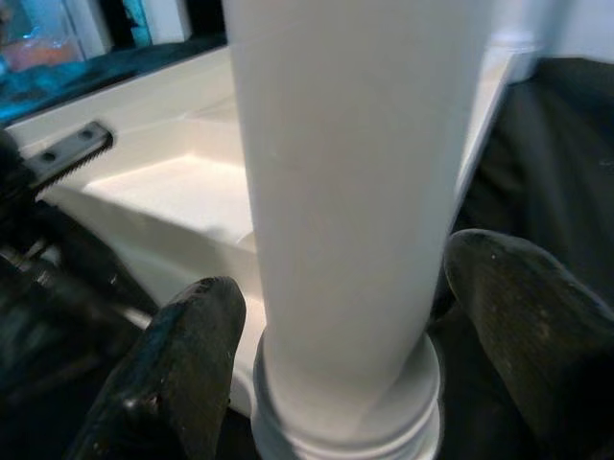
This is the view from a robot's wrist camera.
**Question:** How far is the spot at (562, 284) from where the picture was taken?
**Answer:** The camera is 70 mm from the spot at (562, 284).

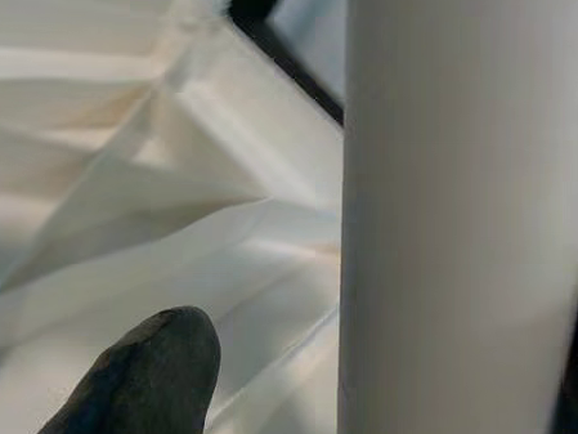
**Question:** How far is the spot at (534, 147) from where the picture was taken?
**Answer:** The camera is 62 mm from the spot at (534, 147).

